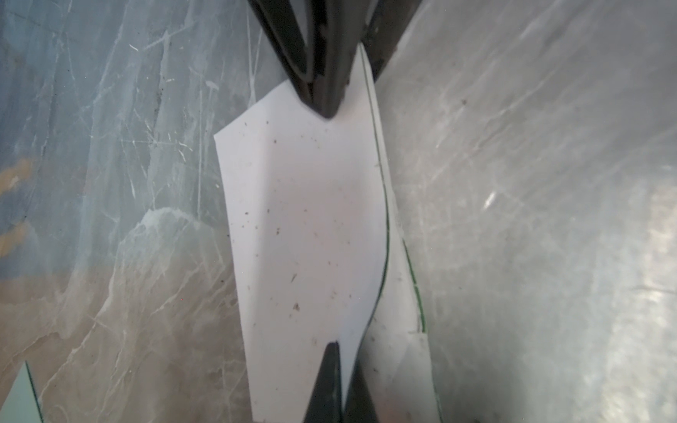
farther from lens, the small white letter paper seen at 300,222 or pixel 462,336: The small white letter paper seen at 300,222
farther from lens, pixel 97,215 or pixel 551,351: Pixel 97,215
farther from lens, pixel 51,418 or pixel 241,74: Pixel 51,418
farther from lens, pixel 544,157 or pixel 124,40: Pixel 124,40
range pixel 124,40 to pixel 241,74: 11.5 centimeters
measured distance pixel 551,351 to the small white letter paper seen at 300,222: 8.9 centimeters
